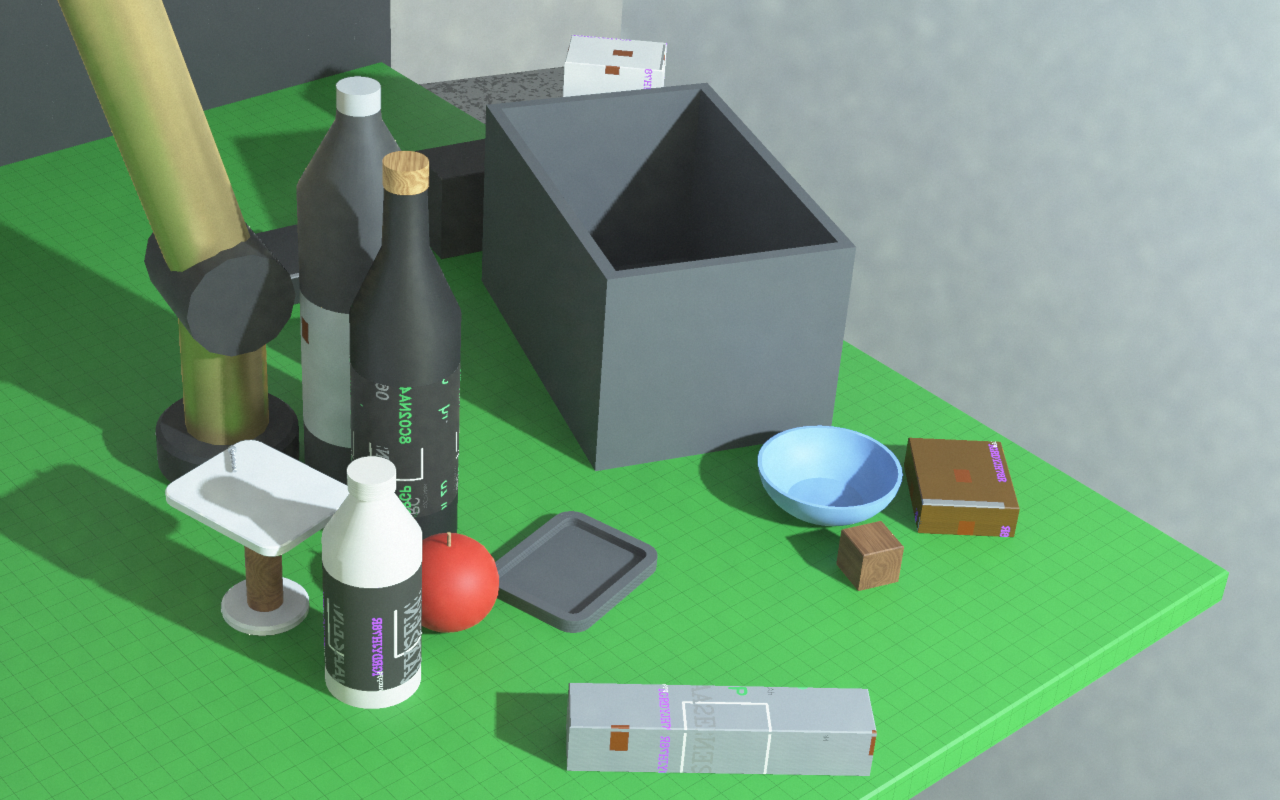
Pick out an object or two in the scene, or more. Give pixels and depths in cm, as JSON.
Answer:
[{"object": "box", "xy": [719, 729], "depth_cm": 129.4}, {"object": "bottle", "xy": [372, 591], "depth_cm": 129.1}]

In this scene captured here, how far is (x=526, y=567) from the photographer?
1.47 m

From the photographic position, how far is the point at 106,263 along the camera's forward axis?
179.9 centimetres

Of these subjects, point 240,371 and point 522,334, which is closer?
point 240,371

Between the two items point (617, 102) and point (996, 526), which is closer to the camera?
point (996, 526)

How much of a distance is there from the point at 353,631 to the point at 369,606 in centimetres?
2.4

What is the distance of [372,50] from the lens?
85.47 inches

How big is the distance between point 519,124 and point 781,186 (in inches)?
9.41

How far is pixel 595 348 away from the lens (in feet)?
5.05

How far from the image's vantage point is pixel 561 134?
1.75 meters

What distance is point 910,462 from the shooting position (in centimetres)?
158.7

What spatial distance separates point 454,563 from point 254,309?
24.0 centimetres

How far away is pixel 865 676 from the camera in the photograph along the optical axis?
140.3 centimetres

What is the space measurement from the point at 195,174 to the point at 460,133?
685mm

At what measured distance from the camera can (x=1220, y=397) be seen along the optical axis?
1.93m

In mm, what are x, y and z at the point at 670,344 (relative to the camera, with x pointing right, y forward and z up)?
(23, 1544, 42)

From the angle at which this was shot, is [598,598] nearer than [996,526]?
Yes

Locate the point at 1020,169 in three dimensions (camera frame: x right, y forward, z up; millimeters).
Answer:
(375, 2031, 227)
